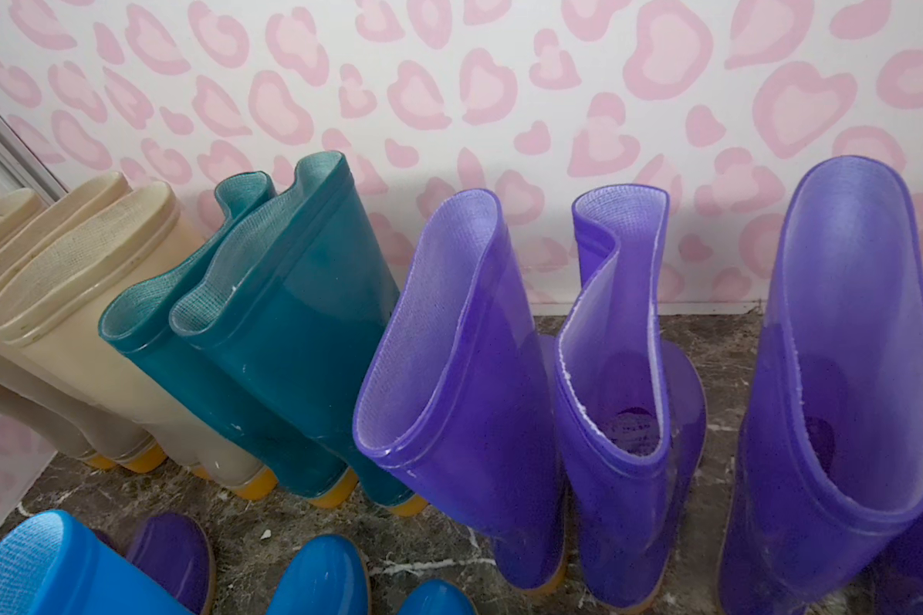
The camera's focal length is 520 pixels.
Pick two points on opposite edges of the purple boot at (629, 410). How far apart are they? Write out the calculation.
True span ≈ 27.2 cm
Opposite edges: (601, 188), (654, 595)
Span in pixels = √((654 - 601)² + (595 - 188)²) = 410 px
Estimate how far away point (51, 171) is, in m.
0.69
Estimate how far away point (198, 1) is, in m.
0.49
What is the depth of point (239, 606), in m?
0.48
